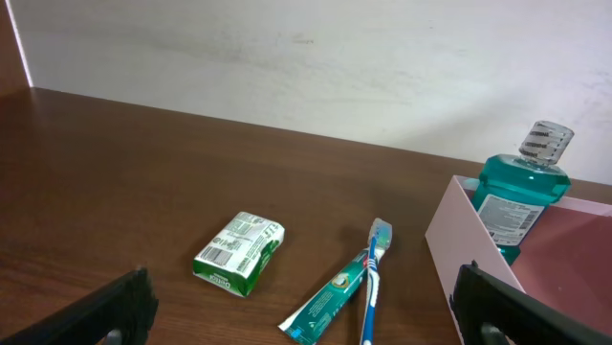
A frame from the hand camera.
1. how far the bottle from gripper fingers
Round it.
30 cm
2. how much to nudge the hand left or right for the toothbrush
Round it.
8 cm to the right
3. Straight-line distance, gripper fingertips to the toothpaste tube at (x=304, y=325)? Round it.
19 cm
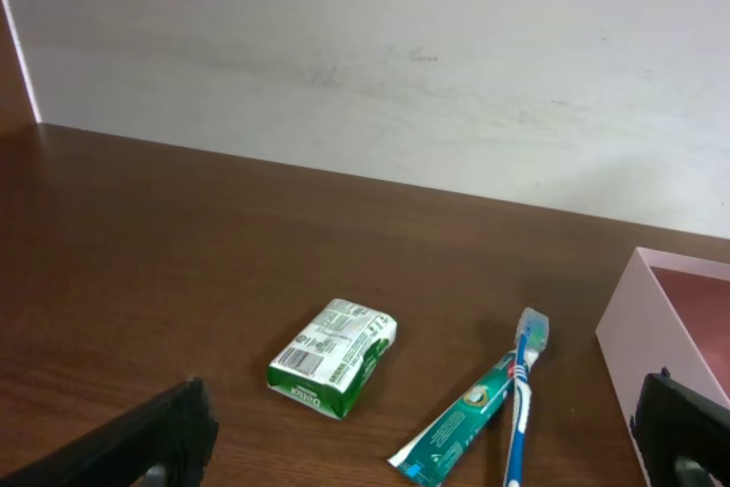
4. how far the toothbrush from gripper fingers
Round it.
27 cm
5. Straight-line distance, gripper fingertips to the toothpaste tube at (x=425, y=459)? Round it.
19 cm
